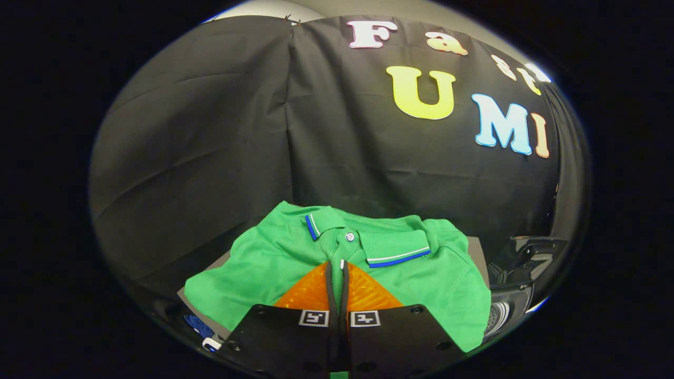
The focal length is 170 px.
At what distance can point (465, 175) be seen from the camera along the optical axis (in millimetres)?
650

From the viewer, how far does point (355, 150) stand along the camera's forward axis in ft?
2.575

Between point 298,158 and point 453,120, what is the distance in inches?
30.58

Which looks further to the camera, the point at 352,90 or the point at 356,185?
the point at 356,185

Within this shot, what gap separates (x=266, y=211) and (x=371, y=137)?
2.130 ft

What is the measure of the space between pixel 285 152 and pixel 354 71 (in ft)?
1.874

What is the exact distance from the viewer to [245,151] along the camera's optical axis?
0.613 m

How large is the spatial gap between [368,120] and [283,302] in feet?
2.609

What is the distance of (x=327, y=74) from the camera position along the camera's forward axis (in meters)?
0.607

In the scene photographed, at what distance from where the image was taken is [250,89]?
49.5cm

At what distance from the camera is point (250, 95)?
51.2 centimetres

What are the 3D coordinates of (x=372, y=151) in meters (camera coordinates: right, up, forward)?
(0.143, 0.243, 0.766)

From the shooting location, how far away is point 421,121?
0.639 m

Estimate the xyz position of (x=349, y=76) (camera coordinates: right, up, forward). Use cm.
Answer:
(4.0, 63.6, 60.7)

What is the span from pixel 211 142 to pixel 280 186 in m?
0.434

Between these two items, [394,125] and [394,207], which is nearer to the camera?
[394,125]

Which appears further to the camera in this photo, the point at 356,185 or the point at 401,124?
the point at 356,185

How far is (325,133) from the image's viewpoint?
0.755 m

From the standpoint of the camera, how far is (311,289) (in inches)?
3.79

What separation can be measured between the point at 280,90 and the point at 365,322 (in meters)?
0.890

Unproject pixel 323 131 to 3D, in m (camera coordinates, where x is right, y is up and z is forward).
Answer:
(-0.082, 0.349, 0.752)
